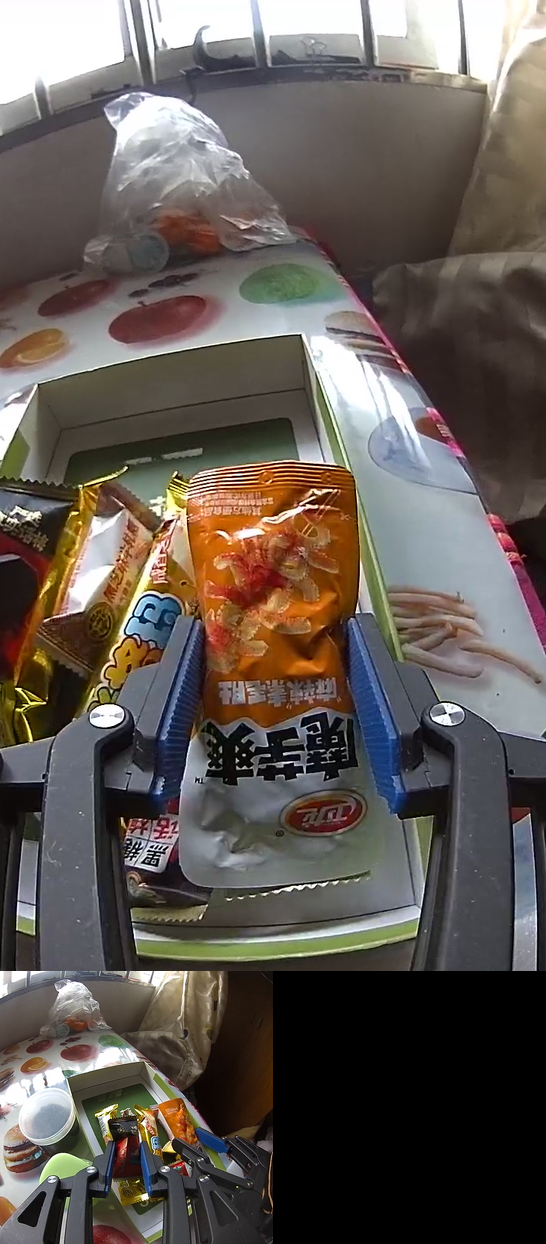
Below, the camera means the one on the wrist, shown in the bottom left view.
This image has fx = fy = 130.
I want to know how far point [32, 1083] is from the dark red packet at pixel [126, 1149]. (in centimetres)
23.6
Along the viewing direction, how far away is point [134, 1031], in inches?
21.8
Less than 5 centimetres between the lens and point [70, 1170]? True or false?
False
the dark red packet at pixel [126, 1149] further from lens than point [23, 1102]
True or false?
False
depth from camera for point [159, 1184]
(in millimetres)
69
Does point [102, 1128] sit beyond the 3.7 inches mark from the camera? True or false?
True
